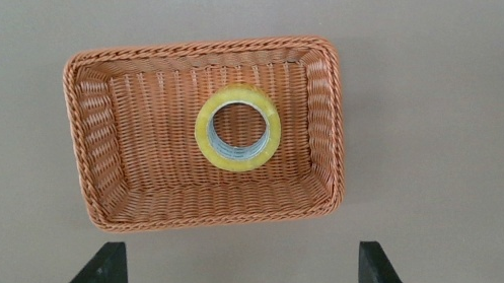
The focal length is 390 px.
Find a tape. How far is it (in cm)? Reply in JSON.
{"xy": [236, 129], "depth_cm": 56.6}
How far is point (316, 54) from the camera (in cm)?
50.4
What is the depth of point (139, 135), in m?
0.559
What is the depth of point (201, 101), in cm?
55.5
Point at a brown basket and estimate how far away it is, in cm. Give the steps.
Location: (103, 149)
Edge pixels: (73, 144), (342, 123)
Apparent size = √((342 - 73)² + (144 - 123)²) = 270 px
True size ≈ 34.4 cm
Distance = focal length · true size / apparent size = 390 · 34.4 / 270 = 49.7 cm
